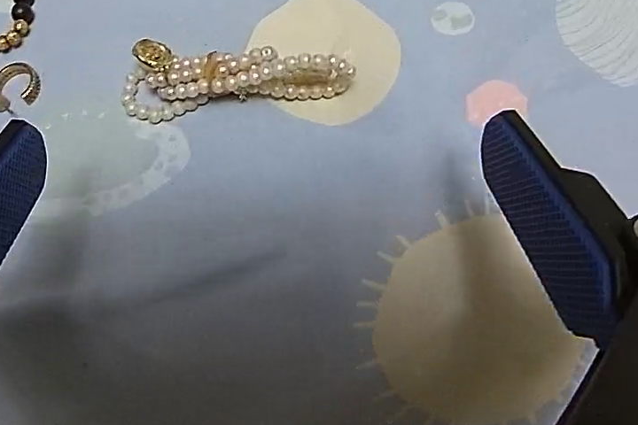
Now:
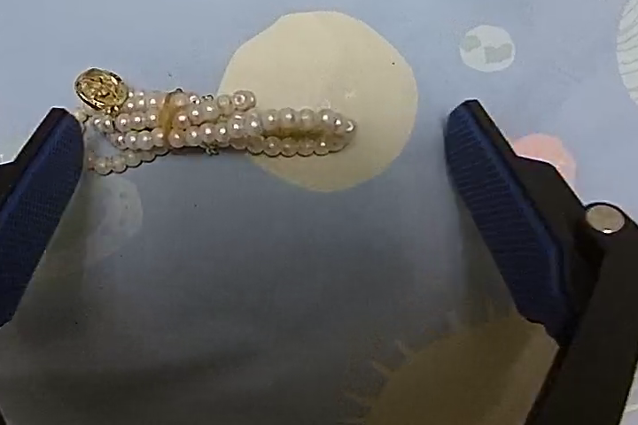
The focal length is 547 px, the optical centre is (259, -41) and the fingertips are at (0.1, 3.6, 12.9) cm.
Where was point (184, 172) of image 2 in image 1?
[221, 115]
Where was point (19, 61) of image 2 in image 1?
[76, 39]
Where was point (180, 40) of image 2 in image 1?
[212, 17]
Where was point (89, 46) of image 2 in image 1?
[137, 23]
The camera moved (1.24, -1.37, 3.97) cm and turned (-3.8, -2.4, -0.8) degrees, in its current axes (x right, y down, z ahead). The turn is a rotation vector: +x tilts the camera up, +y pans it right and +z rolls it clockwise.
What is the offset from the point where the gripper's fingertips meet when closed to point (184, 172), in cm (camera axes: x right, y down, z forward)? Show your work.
Same point in image 1: (221, 115)
Lens distortion: too large to triangulate
Depth by eye ≈ 11.8 cm
Right of the camera ≈ -1.7 cm
Down from the camera ≈ 4.9 cm
From the fingertips = (right, down, depth) - fingertips = (-1.7, 4.9, 11.8) - (0.1, 3.6, 12.9) = (-1.8, 1.3, -1.1) cm
Is that point where the fingertips would close? yes
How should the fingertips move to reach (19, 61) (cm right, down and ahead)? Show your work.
Same point in image 1: (76, 39)
Lens distortion: too large to triangulate
Depth by eye ≈ 14.2 cm
Right of the camera ≈ -6.8 cm
Down from the camera ≈ 2.9 cm
From the fingertips = (right, down, depth) - fingertips = (-6.8, 2.9, 14.2) - (0.1, 3.6, 12.9) = (-6.9, -0.7, 1.3) cm
Is that point where the fingertips would close? no
